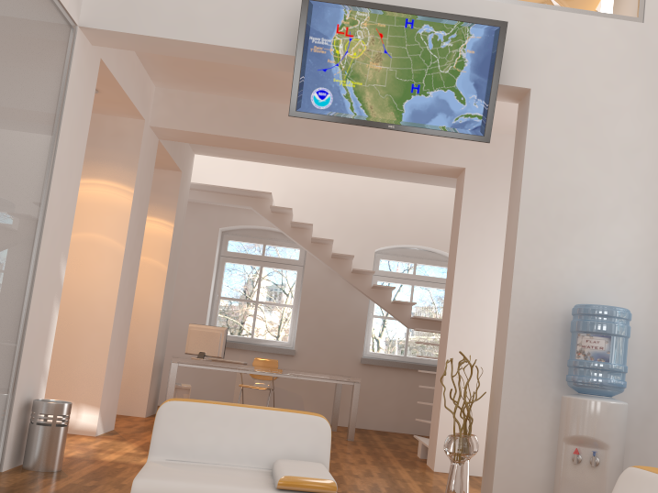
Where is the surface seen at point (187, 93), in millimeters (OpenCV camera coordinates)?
(-1392, -1518, 8142)

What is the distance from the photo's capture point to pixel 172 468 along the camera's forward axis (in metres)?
3.89

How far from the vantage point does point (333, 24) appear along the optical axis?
17.9 feet

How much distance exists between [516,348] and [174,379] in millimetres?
5036

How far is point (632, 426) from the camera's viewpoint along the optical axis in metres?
5.38

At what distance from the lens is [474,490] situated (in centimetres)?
674

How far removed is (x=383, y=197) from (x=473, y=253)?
13.8 ft

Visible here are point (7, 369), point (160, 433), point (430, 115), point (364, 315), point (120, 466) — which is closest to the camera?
point (160, 433)

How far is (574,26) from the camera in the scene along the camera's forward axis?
18.8 feet

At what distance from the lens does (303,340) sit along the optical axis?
1177 cm

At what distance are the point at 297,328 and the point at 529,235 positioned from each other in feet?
21.8

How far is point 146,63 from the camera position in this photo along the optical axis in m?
7.48

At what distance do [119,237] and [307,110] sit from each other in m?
2.97

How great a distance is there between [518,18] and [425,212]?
21.0 feet

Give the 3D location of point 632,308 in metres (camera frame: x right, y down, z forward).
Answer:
(2.08, 0.42, 5.48)

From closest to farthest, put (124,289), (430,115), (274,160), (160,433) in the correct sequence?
(160,433) → (430,115) → (124,289) → (274,160)

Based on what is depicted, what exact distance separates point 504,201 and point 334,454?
120 inches

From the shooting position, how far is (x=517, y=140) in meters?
5.91

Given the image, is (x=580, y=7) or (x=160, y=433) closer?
(x=160, y=433)

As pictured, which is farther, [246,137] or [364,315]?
[364,315]

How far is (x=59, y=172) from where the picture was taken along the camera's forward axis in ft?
18.5

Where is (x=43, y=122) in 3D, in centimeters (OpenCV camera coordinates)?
(-181, -79, 529)

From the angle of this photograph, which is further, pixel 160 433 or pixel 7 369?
pixel 7 369
